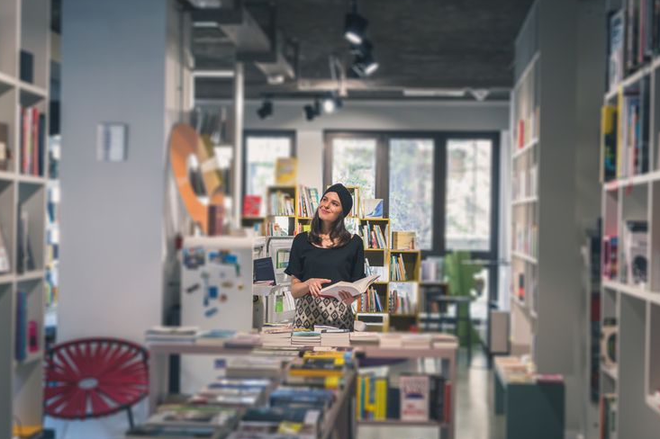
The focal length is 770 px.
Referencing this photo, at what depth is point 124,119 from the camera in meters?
5.71

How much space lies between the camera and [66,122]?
225 inches

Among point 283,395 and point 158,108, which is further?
point 158,108

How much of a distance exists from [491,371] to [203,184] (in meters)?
3.58

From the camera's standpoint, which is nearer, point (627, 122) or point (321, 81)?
point (627, 122)

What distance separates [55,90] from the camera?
30.1ft

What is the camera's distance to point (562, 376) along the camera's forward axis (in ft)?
18.4

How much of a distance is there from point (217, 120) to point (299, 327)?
8182 millimetres

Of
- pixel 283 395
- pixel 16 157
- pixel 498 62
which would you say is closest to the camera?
pixel 283 395

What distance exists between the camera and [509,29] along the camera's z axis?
7.28 metres

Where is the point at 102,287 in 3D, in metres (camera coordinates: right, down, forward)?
(-1.70, 0.51, 5.73)

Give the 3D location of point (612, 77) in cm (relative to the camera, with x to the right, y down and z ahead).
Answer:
(126, -63, 344)

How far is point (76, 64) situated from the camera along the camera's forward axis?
5.71 m

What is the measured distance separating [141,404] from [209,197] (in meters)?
1.79

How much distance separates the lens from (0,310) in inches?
123

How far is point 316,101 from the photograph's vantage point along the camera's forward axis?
33.6ft

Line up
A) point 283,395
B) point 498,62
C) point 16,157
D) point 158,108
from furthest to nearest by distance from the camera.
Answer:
point 498,62 > point 158,108 > point 16,157 > point 283,395

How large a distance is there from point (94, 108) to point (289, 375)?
3633 millimetres

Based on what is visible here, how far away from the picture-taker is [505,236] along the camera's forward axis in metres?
11.7

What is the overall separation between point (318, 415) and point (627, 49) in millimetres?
1986

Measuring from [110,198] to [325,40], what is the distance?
10.5 feet

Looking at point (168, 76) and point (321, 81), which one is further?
point (321, 81)

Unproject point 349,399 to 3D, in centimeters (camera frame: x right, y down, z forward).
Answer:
(7, 66, 283)
